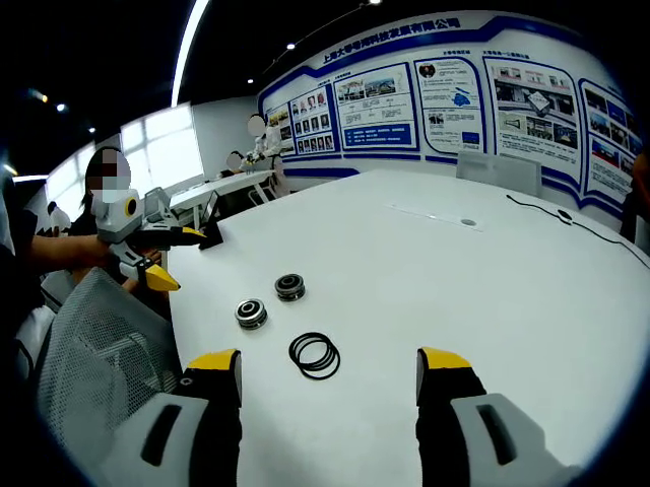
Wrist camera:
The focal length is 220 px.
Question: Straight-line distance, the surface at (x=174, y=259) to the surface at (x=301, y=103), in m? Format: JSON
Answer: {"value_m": 3.442}

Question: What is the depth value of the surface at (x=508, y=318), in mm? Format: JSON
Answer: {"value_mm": 190}

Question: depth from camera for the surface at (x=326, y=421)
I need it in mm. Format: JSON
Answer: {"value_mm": 140}

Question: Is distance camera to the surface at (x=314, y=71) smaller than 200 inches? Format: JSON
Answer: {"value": true}

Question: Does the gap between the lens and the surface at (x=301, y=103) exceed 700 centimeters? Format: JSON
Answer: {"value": false}

